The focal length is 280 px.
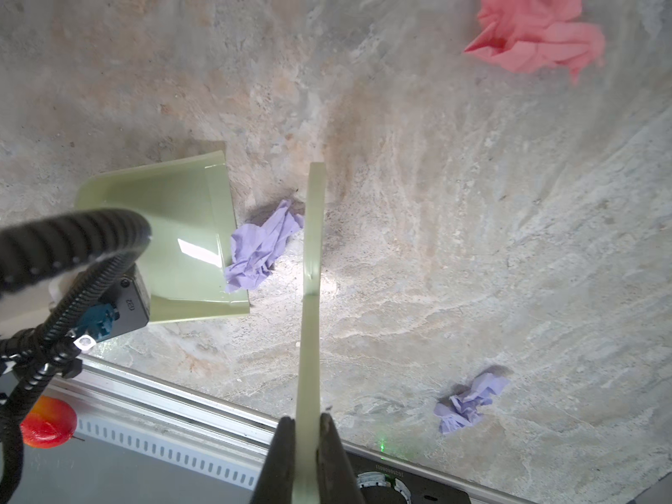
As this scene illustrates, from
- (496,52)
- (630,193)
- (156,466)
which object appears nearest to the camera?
(496,52)

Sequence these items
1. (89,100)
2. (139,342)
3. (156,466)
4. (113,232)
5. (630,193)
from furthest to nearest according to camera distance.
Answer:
(156,466) > (139,342) > (630,193) > (89,100) > (113,232)

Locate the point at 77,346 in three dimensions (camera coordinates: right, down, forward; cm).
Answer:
(-11.6, 3.9, 11.0)

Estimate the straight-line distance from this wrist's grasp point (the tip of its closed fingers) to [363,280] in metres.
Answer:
0.163

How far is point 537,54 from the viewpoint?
0.177m

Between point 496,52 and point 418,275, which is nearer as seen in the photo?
point 496,52

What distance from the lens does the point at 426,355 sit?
0.883 ft

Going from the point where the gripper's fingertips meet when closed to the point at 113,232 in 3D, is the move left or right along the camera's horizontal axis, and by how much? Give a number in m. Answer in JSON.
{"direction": "left", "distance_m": 0.038}

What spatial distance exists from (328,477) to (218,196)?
204 millimetres

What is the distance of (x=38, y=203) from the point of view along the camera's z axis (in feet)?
0.724

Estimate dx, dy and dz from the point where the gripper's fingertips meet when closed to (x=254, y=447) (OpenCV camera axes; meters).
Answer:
(-0.084, 0.162, 0.225)

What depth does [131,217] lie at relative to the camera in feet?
0.223

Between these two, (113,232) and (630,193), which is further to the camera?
(630,193)

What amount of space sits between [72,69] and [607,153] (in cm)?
36.9

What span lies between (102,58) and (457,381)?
1.248ft

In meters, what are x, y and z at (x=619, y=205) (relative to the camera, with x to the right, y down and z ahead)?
(0.190, -0.029, 0.224)

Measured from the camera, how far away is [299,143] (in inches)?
8.21

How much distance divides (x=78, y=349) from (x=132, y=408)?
0.264 m

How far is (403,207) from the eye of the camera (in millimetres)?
224

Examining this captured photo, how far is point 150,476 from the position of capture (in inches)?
13.36

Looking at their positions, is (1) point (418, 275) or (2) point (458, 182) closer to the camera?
(2) point (458, 182)

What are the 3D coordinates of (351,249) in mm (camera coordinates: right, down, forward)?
(10, -1, 235)

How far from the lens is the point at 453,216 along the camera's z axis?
226mm

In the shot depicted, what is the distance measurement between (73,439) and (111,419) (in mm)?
86

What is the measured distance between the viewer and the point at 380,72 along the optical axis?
195mm

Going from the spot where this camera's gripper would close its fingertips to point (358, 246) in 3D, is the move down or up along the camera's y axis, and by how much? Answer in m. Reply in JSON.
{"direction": "up", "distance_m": 0.060}

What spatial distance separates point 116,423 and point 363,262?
14.14 inches
